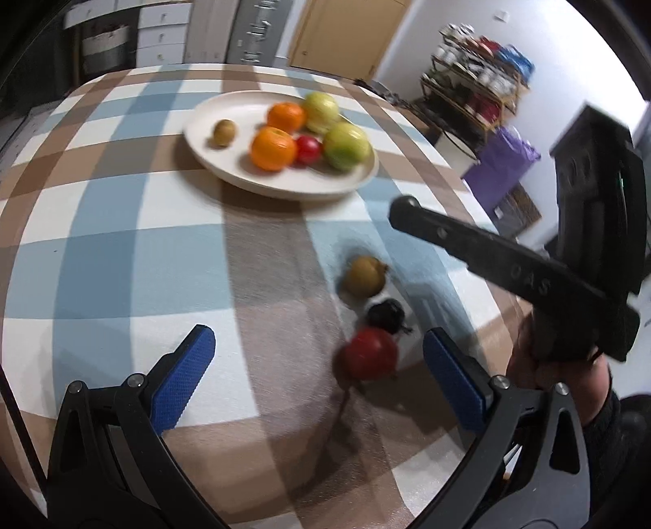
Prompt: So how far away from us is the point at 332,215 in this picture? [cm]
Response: about 21cm

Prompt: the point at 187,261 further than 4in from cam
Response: yes

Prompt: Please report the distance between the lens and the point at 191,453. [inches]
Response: about 3in

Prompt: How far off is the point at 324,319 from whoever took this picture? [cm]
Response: about 16cm

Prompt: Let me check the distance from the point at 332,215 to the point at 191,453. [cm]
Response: about 20cm

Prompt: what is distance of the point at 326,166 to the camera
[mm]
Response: about 247mm

